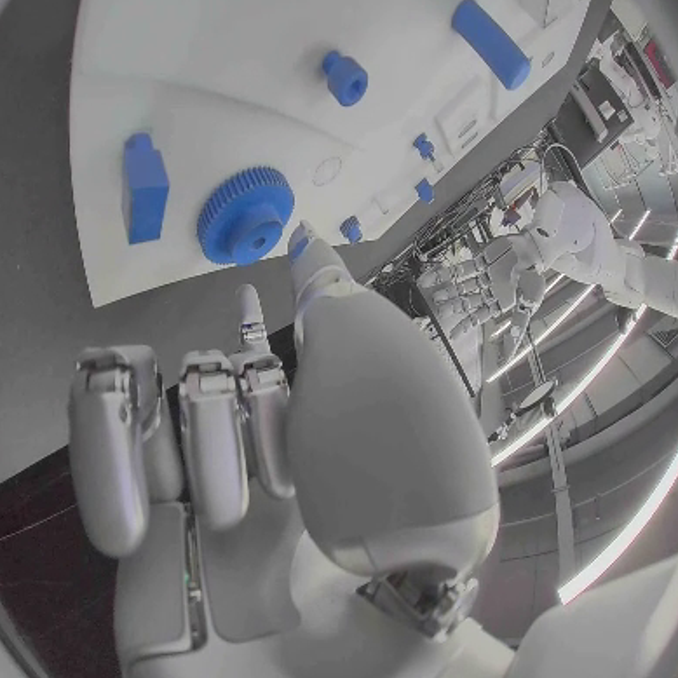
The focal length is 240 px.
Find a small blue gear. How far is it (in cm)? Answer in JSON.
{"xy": [250, 211], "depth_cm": 11.6}
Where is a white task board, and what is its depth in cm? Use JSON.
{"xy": [210, 89], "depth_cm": 5.3}
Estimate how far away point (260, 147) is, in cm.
10.1
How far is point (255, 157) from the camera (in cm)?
10.4
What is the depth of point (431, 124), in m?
0.162
